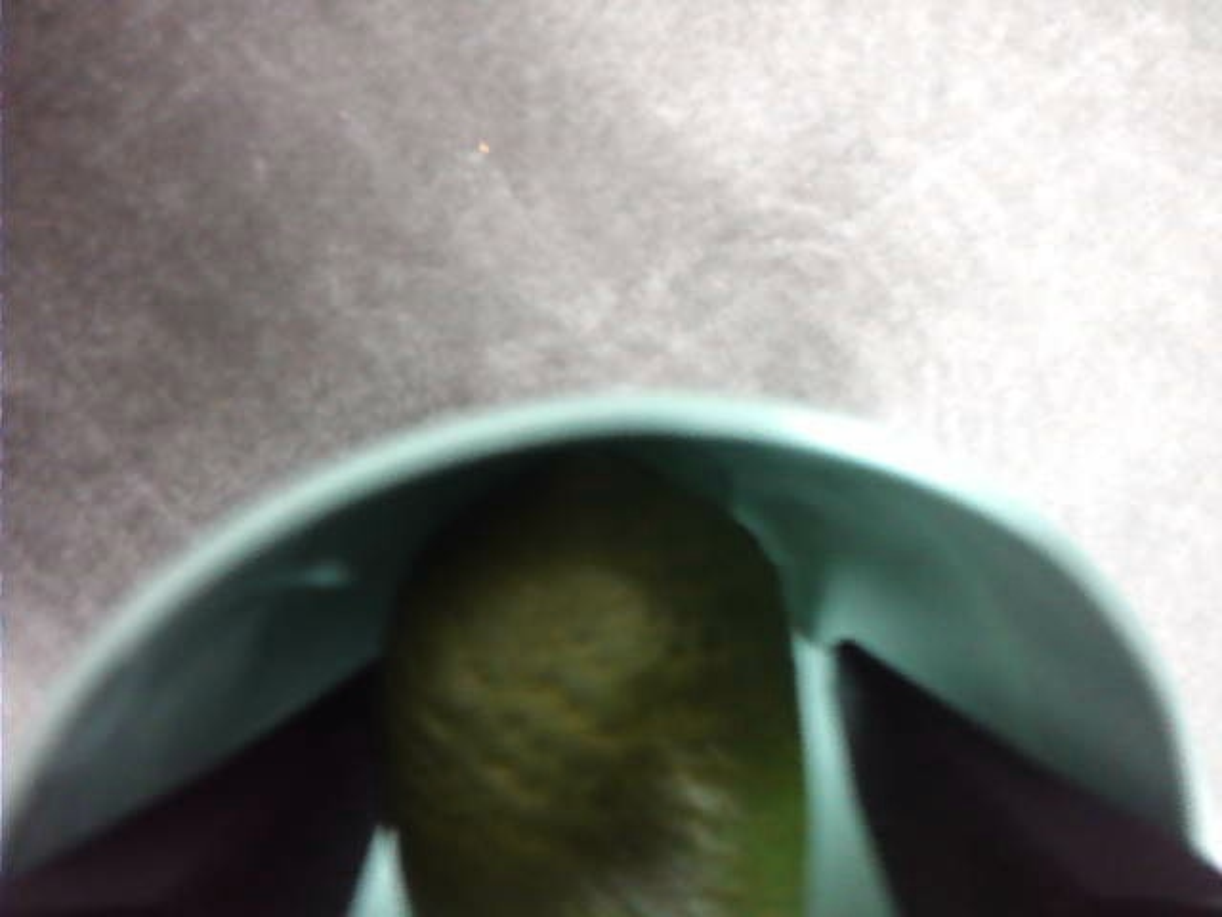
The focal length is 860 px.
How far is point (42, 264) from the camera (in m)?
0.114
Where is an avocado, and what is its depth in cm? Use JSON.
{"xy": [592, 709], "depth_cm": 8.4}
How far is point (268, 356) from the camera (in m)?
0.121
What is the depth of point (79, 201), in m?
0.113
